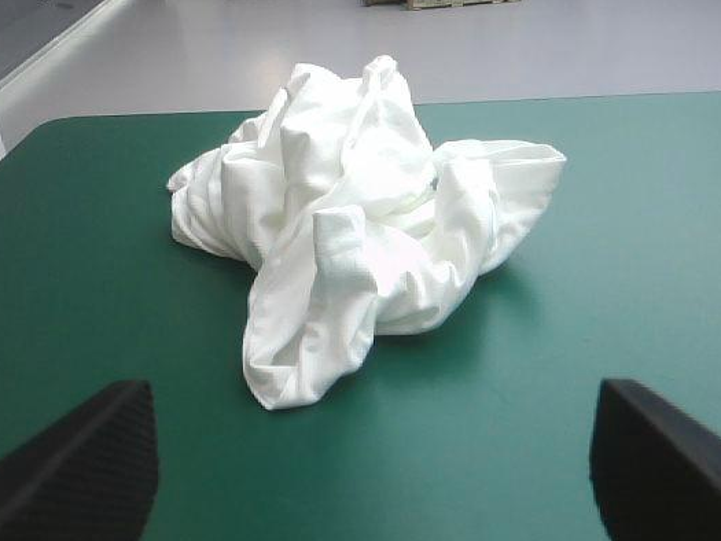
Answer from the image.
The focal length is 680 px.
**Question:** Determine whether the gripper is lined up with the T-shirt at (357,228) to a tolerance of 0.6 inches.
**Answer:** No.

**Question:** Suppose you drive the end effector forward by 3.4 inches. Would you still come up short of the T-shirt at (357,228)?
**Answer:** Yes.

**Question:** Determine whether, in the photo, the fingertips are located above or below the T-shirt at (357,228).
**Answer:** Below.

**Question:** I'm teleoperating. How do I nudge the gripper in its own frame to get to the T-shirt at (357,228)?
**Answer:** 0.3 inches to the left, 1.3 inches down, 8.0 inches forward.

